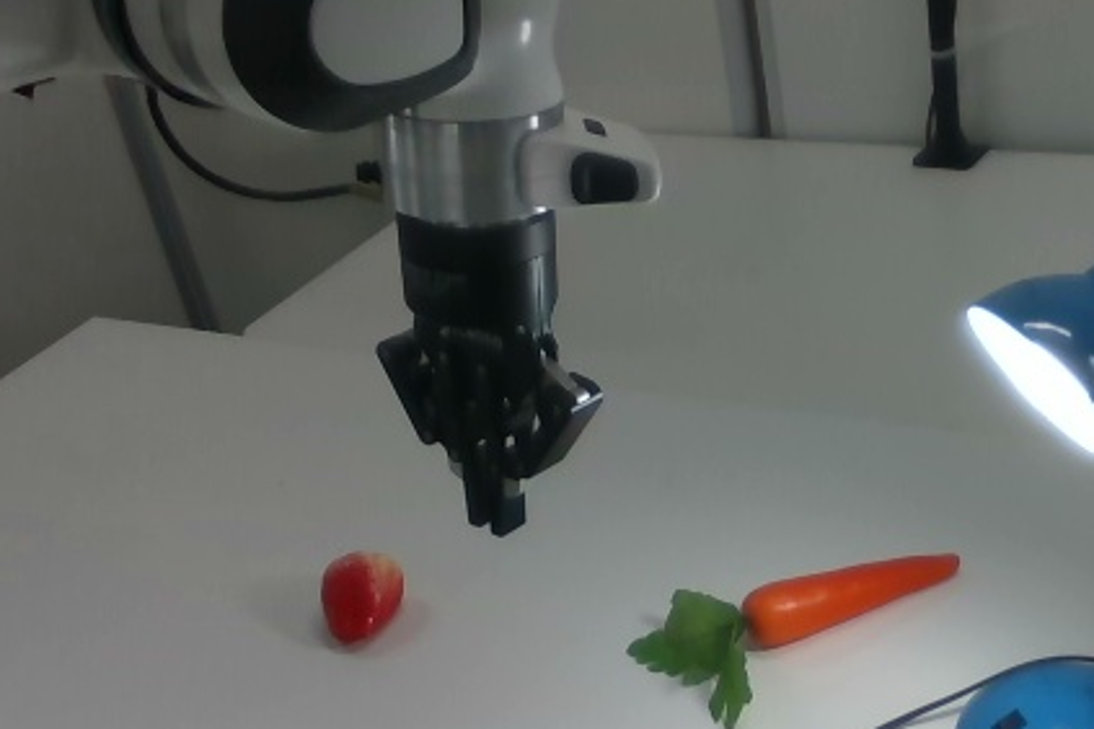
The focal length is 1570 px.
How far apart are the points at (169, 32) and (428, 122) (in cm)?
11.3
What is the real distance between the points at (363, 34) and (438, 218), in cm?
12.7
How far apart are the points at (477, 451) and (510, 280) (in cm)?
11.7
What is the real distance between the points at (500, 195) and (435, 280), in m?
0.056
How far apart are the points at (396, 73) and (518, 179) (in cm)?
9.4
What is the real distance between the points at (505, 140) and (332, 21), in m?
0.113
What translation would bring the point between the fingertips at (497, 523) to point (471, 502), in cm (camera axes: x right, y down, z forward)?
-1.2, -1.1, -1.2
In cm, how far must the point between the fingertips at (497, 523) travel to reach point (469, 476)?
3.4
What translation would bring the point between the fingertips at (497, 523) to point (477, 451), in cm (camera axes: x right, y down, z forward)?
-0.8, -3.8, -1.9
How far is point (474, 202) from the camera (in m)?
0.708
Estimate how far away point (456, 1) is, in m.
0.639
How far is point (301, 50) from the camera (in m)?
0.601
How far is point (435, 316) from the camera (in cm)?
74.5
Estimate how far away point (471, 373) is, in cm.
77.3
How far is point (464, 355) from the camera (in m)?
0.783
